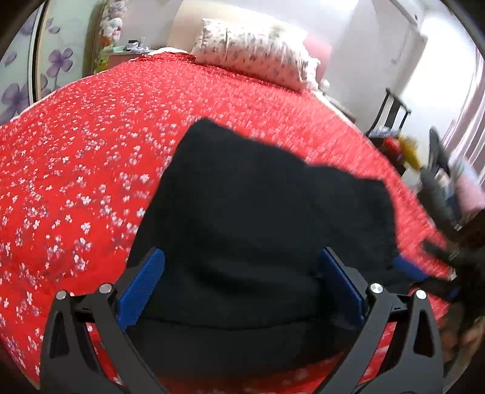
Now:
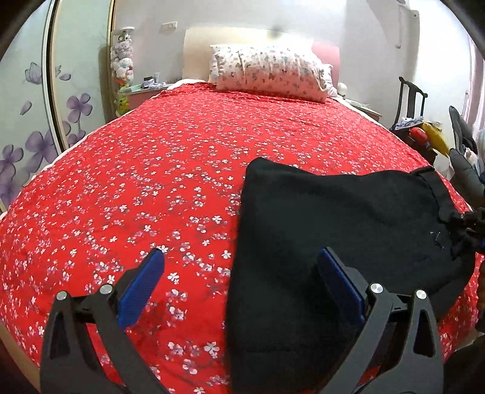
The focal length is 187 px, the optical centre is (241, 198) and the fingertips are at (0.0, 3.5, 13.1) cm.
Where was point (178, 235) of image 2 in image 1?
[103, 189]
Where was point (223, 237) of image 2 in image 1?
[144, 195]
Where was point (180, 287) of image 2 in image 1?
[88, 237]
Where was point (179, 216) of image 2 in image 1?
[111, 171]
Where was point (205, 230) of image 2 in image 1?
[129, 186]
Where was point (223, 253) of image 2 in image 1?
[138, 211]
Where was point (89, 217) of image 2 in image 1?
[35, 166]
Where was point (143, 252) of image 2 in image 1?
[69, 200]
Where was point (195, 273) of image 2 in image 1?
[105, 225]
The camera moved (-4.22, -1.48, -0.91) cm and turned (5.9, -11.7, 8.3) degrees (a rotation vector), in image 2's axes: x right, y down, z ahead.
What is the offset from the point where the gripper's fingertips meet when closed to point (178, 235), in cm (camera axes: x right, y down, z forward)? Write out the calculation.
Match in image 1: (103, 189)
Lens distortion: too large to triangulate
Depth ≈ 19.8 cm
Right of the camera ≈ -7.1 cm
Down from the camera ≈ 4.1 cm
From the fingertips = (right, down, depth) - fingertips = (-7.1, 4.1, 19.8) - (0.0, 3.5, 13.1) = (-7.1, 0.6, 6.7) cm
If I closed now, would that point be between the fingertips? no
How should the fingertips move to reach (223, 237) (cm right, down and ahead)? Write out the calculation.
Match in image 1: (144, 195)
Lens distortion: too large to triangulate
Depth ≈ 20.4 cm
Right of the camera = (x - centre x) × depth / focal length = (223 - 241) × 20.4 / 187 = -2.0 cm
Down from the camera = (y - centre y) × depth / focal length = (237 - 198) × 20.4 / 187 = 4.3 cm
From the fingertips = (right, down, depth) - fingertips = (-2.0, 4.3, 20.4) - (0.0, 3.5, 13.1) = (-2.0, 0.8, 7.3) cm
If I closed now, would that point be between the fingertips? no
